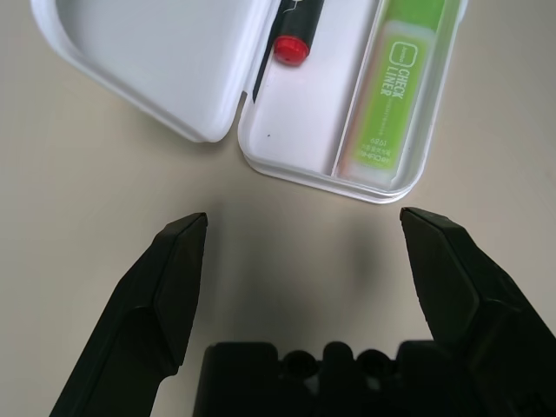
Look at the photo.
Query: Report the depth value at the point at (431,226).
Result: I'd estimate 10.0 cm.
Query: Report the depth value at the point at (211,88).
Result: I'd estimate 14.8 cm.
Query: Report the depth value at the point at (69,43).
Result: I'd estimate 9.1 cm.
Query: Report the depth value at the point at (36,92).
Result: I'd estimate 17.8 cm.
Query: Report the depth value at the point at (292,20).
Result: I'd estimate 15.8 cm.
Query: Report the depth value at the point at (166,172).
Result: I'd estimate 16.8 cm.
